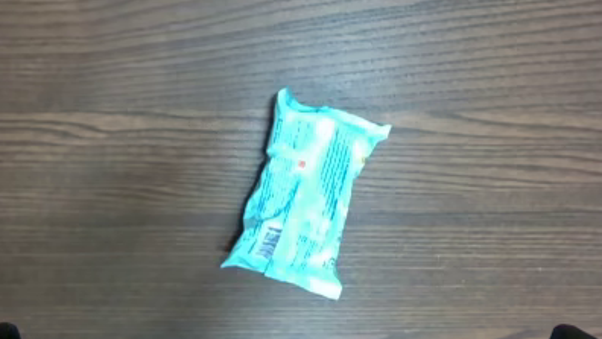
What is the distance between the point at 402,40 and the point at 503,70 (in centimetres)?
8.0

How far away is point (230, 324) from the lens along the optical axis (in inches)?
13.90

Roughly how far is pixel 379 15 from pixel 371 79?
0.150 feet

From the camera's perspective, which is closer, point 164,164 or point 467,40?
point 164,164

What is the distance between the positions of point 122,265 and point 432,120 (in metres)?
0.246

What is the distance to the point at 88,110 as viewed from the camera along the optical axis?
0.336 metres

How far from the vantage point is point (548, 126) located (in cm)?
37.6

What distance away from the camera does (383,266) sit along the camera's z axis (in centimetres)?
36.5

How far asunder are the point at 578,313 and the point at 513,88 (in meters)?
0.180

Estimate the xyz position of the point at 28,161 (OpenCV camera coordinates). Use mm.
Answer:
(-190, -5, 332)

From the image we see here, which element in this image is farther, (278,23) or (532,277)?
(532,277)

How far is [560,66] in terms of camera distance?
376 mm

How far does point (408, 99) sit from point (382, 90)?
2.0 cm

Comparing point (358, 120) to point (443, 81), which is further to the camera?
point (443, 81)

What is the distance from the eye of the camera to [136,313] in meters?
0.345

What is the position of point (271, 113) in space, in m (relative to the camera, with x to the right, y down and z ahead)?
(-0.021, -0.040, 0.351)

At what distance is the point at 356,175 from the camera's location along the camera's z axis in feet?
1.085

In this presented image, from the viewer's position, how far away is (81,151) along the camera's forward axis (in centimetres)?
33.6

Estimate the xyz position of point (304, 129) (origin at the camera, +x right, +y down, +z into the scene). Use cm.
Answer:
(0.2, -2.6, 32.6)

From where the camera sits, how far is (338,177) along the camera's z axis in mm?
329

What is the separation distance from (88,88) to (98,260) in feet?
0.395
